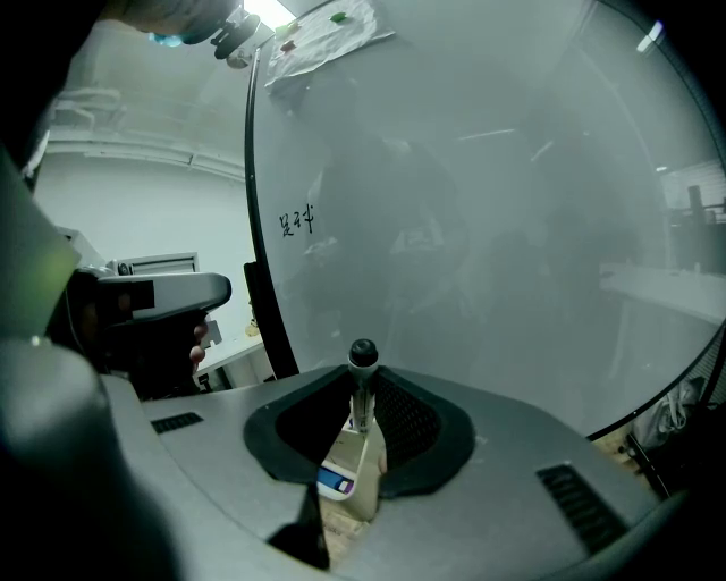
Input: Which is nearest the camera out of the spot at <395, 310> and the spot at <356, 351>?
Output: The spot at <356, 351>.
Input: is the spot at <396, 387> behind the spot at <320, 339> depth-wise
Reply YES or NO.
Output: NO.
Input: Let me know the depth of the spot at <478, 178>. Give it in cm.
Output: Roughly 10.3 centimeters.
